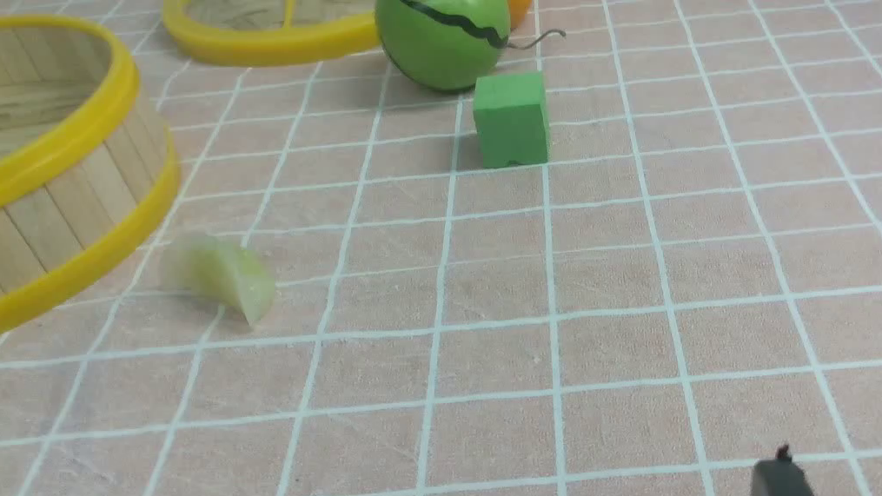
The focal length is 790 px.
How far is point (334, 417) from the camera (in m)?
0.296
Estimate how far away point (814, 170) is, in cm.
38.2
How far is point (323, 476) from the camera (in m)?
0.277
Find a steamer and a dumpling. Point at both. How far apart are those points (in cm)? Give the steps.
Steamer: pixel (62, 174), depth ~ 34.5 cm
Dumpling: pixel (222, 274), depth ~ 34.0 cm
Gap across the image ~ 8.4 cm
Depth gap = 34.5 - 34.0 = 0.5 cm
Straight-line distance = sqrt(gap across the image**2 + depth gap**2) = sqrt(8.4**2 + 0.5**2) = 8.4 cm
